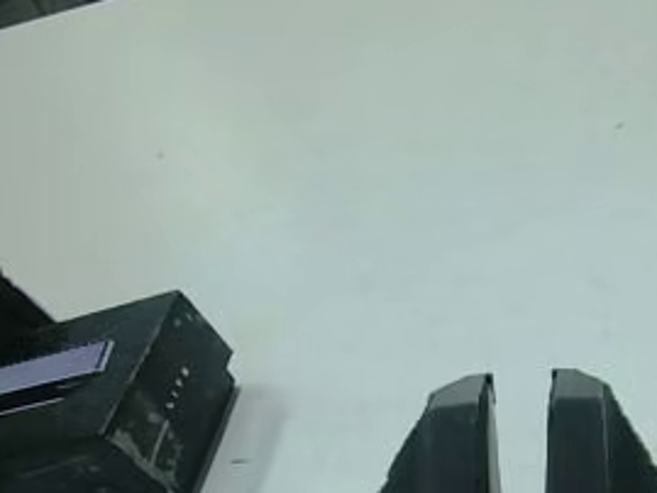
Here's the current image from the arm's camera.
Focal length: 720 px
The spot at pixel (655,340) lies at roughly 183 millimeters from the camera.
The spot at pixel (648,74) lies at roughly 309 millimeters from the camera.
The shallow black box at pixel (10,467) lies at roughly 206 millimeters from the camera.
The spot at pixel (455,108) lies at roughly 348 millimeters from the camera.
The spot at pixel (455,298) lies at roughly 234 millimeters from the camera.
The spot at pixel (247,230) lies at roughly 324 millimeters from the camera.
